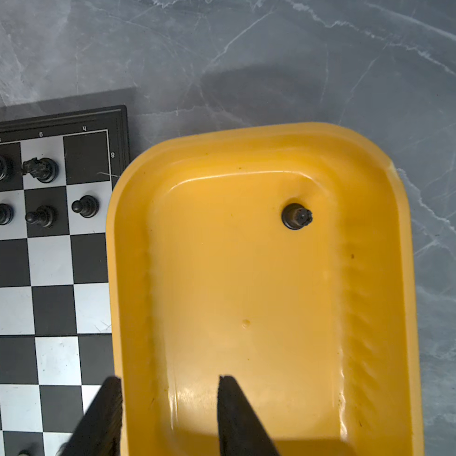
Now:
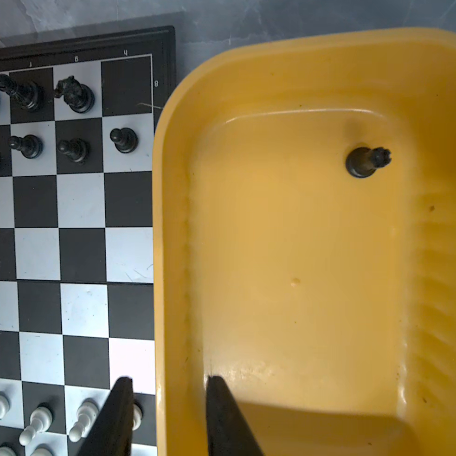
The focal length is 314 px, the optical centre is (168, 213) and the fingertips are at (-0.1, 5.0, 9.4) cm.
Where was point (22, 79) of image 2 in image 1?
out of view
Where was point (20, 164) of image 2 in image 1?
out of view
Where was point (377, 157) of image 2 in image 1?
[302, 215]
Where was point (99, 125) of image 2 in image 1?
[63, 192]
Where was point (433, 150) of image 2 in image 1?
[350, 208]
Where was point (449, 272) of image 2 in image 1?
[366, 312]
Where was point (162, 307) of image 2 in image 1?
[120, 354]
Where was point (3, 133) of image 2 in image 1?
out of view
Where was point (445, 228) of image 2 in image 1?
[361, 274]
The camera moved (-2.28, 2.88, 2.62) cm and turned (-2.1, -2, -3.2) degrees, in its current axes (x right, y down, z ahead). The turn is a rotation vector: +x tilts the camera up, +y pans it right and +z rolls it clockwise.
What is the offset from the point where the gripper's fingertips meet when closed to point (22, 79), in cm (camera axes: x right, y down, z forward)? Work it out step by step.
In image 1: out of view, so can't triangulate
Depth by eye: about 22.5 cm
Right of the camera: about -10.4 cm
Down from the camera: about -9.0 cm
From the fingertips = (right, down, depth) - fingertips = (-10.4, -9.0, 22.5) - (-0.1, 5.0, 9.4) = (-10.3, -14.0, 13.1) cm
Between the fingers? no
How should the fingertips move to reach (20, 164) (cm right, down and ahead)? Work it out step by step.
In image 1: out of view, so can't triangulate
Depth by eye: about 22.8 cm
Right of the camera: about -10.8 cm
Down from the camera: about -3.4 cm
From the fingertips = (right, down, depth) - fingertips = (-10.8, -3.4, 22.8) - (-0.1, 5.0, 9.4) = (-10.7, -8.4, 13.4) cm
Between the fingers? no
